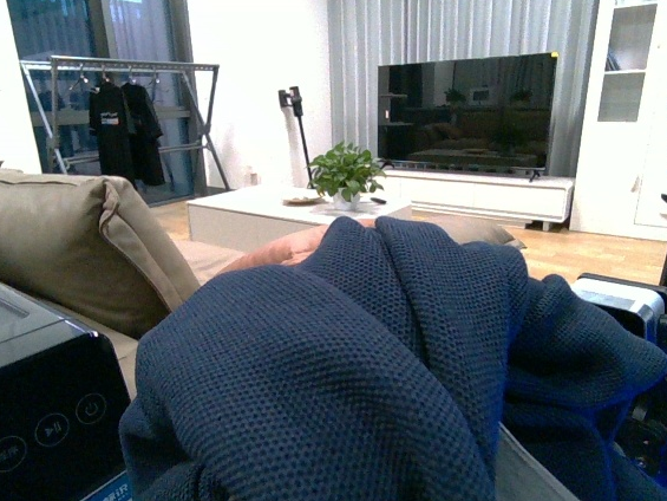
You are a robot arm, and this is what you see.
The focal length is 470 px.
Operator: How far off is the spot at pixel <96, 264> from the clothes @ <339, 368>? Reply in plain English.
Robot: The distance from the clothes @ <339, 368> to the spot at pixel <96, 264> is 670 mm.
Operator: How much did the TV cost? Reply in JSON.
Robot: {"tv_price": null, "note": "The price can't be told from the photo."}
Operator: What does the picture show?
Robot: A bunched-up dark blue textured cloth is in the foreground of a living room with a couch, a low white table and a TV.
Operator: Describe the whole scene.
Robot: A crumpled navy cloth fills the foreground, with a black device with touch buttons at the left and a beige cushion behind it. Further back, a leafy potted plant sits on a low white table, and a TV stands on a white cabinet in front of grey curtains. Dark clothes hang on a metal rack near the window at the left.
Operator: What distance separates the sofa @ <54, 235> from the camera? Reply in plain English.
Robot: The image puts the sofa @ <54, 235> at a depth of 638 mm.
Operator: Guess how far the clothes @ <339, 368> is from the lens. Reply in plain English.
Robot: Along the camera's viewing axis, the clothes @ <339, 368> are 61 mm out.
